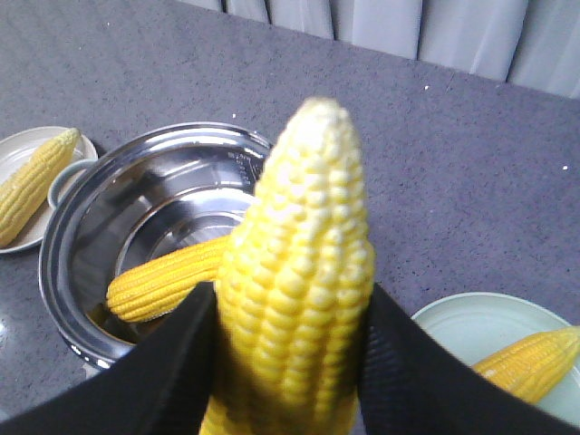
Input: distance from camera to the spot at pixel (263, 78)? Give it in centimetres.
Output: Roughly 66.8 centimetres.
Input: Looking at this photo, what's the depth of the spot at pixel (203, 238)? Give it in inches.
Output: Roughly 19.1 inches.
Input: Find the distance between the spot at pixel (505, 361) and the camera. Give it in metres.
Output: Roughly 0.373 metres.
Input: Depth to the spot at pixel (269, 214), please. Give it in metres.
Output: Roughly 0.095 metres.
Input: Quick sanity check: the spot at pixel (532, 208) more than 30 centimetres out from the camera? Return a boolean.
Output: True
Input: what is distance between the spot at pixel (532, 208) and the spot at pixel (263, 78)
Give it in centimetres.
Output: Roughly 39.9 centimetres.
